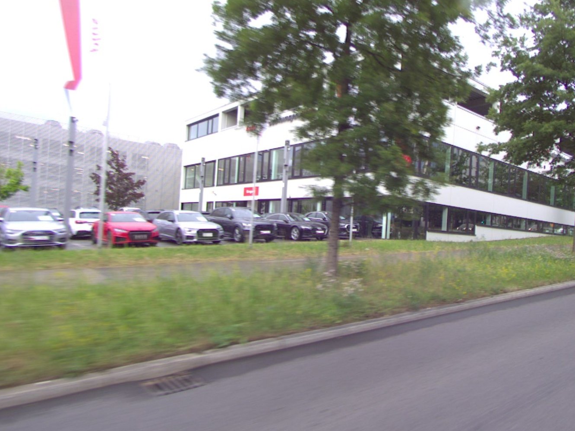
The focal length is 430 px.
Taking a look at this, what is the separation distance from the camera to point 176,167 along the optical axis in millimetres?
61774

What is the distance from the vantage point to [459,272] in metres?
9.44

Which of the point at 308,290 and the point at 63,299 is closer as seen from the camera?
the point at 63,299

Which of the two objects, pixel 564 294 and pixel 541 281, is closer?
pixel 564 294

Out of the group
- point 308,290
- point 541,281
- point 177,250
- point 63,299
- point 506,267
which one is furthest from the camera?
point 177,250

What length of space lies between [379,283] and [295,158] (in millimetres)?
3488

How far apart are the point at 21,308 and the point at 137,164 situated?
56.4 metres

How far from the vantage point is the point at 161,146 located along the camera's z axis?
60536 mm

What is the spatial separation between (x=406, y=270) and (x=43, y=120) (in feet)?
178

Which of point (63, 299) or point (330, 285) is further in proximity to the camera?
point (330, 285)

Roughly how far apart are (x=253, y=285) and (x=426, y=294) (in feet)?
10.5

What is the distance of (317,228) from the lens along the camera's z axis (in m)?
22.2

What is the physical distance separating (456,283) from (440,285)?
1401 mm

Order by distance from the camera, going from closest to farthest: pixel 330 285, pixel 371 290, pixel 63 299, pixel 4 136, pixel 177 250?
pixel 63 299
pixel 330 285
pixel 371 290
pixel 177 250
pixel 4 136

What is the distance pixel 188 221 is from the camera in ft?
62.2

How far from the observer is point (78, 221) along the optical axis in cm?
2129

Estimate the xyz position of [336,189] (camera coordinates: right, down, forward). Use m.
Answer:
(0.83, -0.42, 7.22)

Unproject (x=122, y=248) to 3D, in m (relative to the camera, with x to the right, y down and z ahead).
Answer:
(-5.62, 1.09, 15.15)

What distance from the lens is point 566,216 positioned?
40.1 metres

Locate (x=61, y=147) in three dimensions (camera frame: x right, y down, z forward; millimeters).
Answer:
(-26798, -7745, 53489)

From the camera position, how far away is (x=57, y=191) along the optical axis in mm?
53273

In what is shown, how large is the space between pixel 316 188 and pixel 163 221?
14104mm

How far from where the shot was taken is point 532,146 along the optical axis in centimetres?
1673
